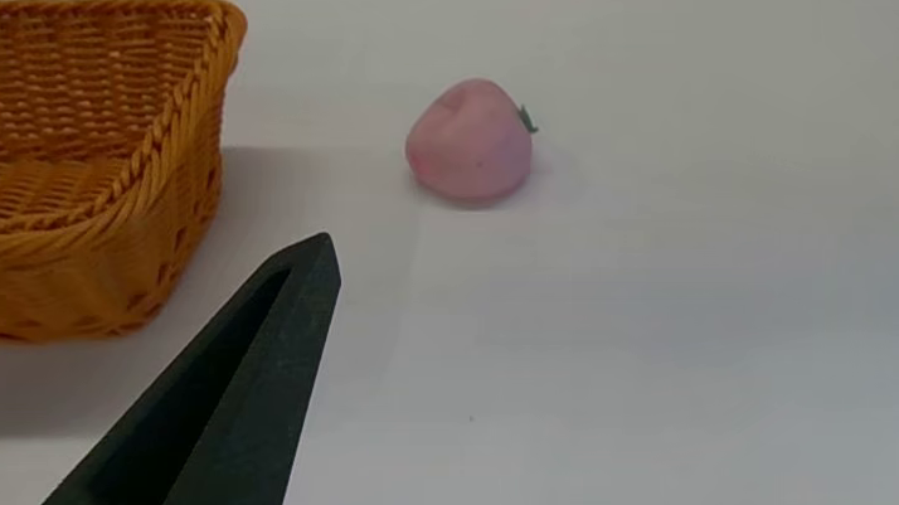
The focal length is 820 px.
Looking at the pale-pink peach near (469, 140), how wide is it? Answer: About 0.063 meters, judging by the image.
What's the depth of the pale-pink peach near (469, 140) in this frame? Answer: The pale-pink peach near (469, 140) sits about 0.406 meters away.
